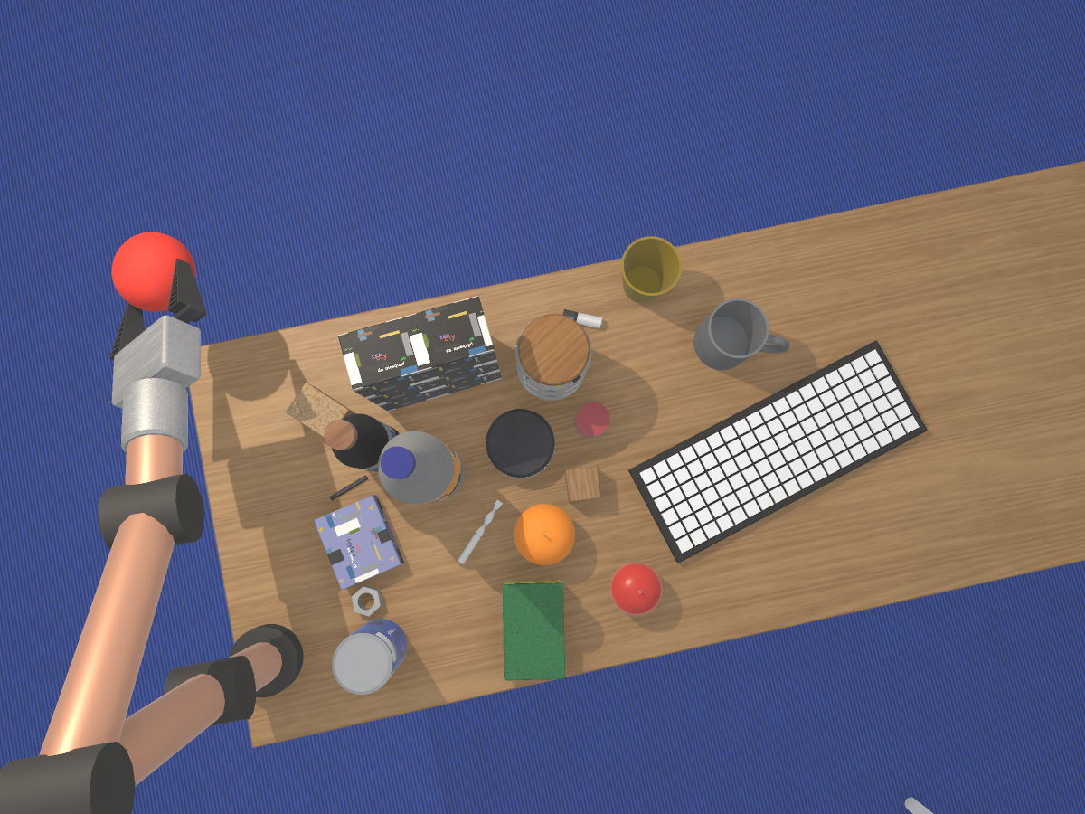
<question>Who is nearer to the camera, the surface at [151, 396] or the mug at [734, 335]?</question>
<answer>surface at [151, 396]</answer>
<question>Who is nearer to the camera, the cube at [582, 484] or the bottle at [419, 468]?</question>
<answer>bottle</answer>
<question>Who is nearer to the camera, the surface at [80, 102] or the box at [316, 409]?</question>
<answer>box at [316, 409]</answer>
<question>Who is nearer to the camera, the surface at [74, 560] or the surface at [845, 449]?</question>
<answer>surface at [845, 449]</answer>
